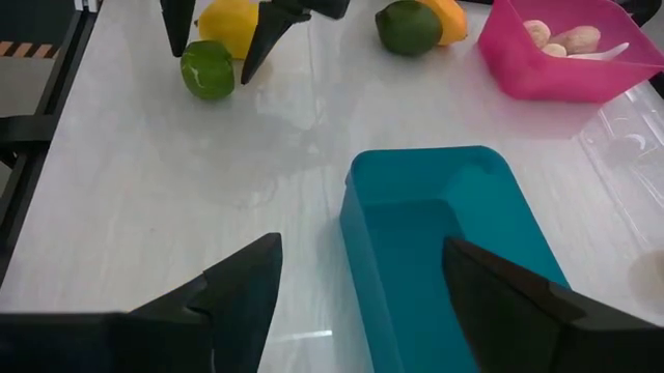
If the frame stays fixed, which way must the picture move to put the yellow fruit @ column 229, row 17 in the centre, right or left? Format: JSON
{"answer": "right"}
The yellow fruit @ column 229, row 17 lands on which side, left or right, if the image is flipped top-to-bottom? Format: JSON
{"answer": "left"}
